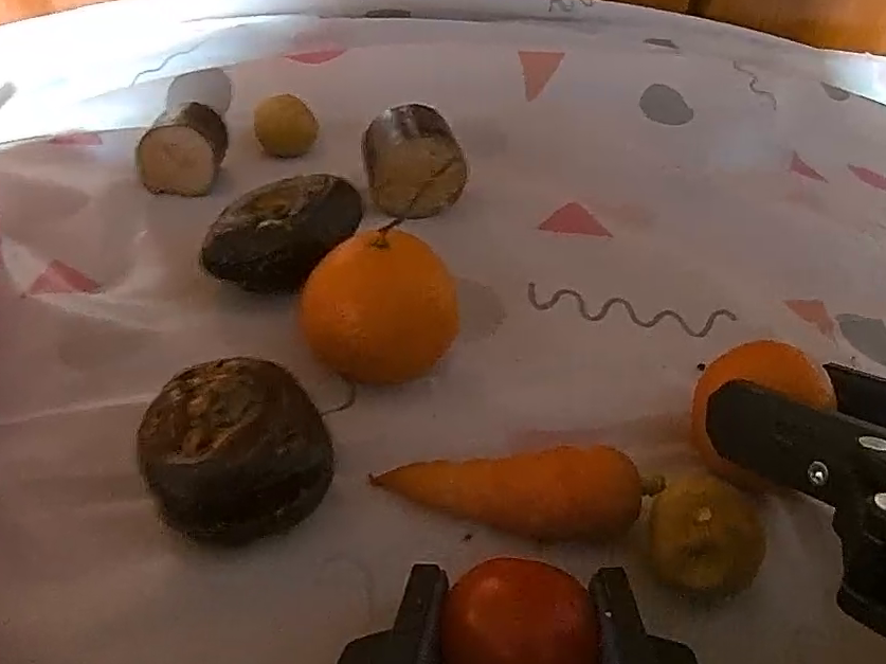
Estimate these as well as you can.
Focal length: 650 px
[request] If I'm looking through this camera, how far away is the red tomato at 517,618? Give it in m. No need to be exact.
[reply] 0.10
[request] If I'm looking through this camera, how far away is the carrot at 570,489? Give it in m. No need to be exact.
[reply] 0.14
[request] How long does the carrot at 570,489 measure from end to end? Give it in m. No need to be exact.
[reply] 0.06
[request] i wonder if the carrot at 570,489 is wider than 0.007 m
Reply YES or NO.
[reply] YES
